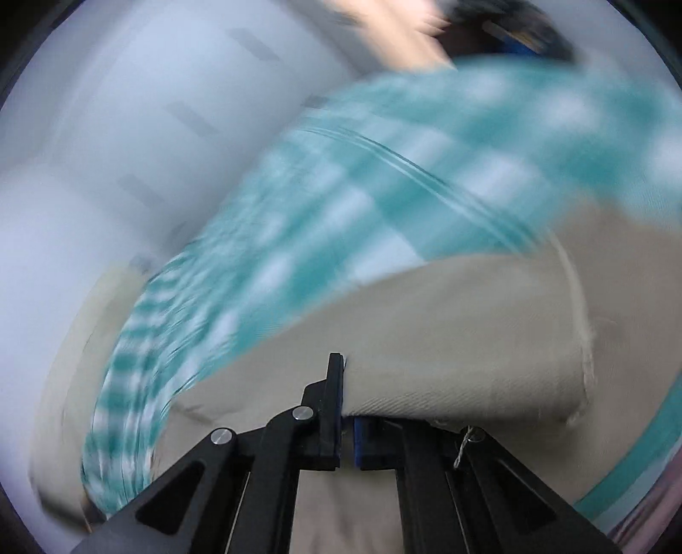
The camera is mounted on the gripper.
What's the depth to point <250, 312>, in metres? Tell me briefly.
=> Point <250, 312> is at a depth of 0.495 metres.
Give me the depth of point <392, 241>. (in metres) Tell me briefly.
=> Point <392, 241> lies at roughly 0.322 metres from the camera.
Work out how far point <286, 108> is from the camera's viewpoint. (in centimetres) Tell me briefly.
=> The distance between the lens and point <286, 108> is 167.0 centimetres.
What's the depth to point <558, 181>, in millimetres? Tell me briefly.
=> From the lens, point <558, 181> is about 185 millimetres away.
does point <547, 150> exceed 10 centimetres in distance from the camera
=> Yes.
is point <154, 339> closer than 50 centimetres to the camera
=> No.
